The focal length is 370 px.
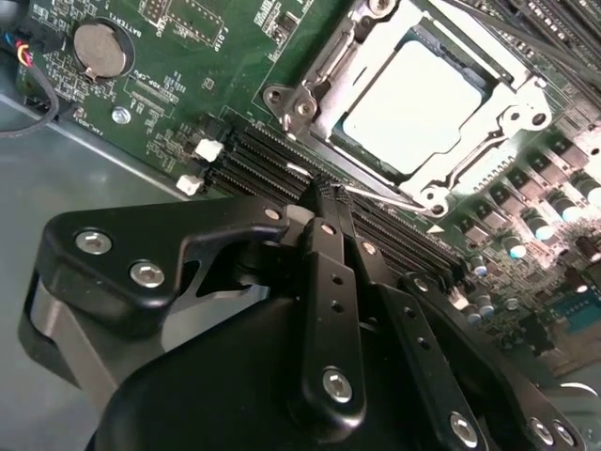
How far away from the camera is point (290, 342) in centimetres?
7.6

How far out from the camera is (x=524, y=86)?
0.470 ft

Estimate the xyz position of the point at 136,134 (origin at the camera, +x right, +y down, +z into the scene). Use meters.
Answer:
(-0.074, -0.041, 0.170)

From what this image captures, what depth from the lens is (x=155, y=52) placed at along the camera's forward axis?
5.83 inches

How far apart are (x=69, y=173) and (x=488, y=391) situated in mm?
189

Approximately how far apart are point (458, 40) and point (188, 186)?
0.396 feet

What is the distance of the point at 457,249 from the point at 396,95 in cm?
9.4

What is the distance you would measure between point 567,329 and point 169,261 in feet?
0.76

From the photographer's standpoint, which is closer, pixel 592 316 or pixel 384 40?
pixel 384 40

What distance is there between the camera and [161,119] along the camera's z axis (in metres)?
0.17

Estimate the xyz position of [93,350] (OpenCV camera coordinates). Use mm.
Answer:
(-36, 22, 64)

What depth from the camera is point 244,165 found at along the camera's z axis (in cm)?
17.1

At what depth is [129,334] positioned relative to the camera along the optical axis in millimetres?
69

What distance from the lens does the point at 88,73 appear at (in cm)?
14.8

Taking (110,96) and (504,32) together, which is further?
(110,96)

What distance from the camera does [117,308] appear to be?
0.216 ft

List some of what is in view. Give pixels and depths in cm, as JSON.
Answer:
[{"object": "coin battery", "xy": [99, 49], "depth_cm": 14.3}, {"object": "thin metal locking lever", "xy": [390, 199], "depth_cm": 17.9}, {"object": "cpu cover", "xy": [329, 79], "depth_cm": 14.3}]

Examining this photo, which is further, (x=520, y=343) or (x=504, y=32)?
(x=520, y=343)
